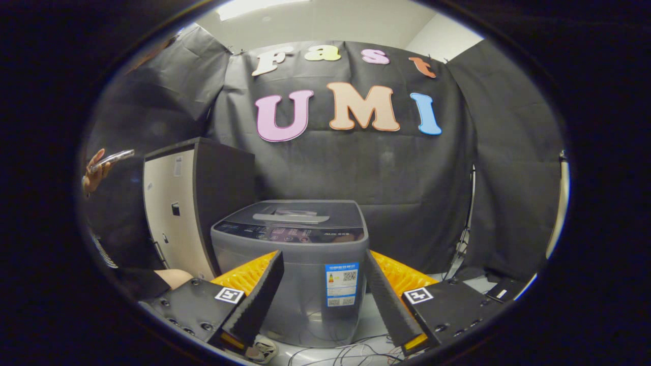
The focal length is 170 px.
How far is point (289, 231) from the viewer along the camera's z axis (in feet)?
1.09

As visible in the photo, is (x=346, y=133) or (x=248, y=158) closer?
(x=248, y=158)

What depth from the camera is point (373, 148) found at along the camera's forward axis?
27.66 inches

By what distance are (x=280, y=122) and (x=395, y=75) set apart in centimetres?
72.3

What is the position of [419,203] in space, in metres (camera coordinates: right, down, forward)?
(0.436, 0.078, 0.724)

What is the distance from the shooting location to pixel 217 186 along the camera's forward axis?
0.36m

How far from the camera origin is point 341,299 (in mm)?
282

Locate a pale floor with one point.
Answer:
(372, 325)

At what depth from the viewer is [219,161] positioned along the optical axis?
369 mm

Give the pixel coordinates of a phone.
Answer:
(114,157)

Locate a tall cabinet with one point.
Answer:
(175, 209)

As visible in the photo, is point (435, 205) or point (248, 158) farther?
point (435, 205)

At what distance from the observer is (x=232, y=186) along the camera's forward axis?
0.44 m

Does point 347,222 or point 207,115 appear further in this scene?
point 207,115

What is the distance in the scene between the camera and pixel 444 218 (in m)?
0.75

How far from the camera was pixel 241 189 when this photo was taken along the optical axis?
0.51 m

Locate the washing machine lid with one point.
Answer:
(297,215)

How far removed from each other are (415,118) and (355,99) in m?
0.33

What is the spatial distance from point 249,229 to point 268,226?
1.77 inches

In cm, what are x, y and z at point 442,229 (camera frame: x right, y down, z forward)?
(63.5, 25.7, 75.8)

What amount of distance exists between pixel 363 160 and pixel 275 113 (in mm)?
500
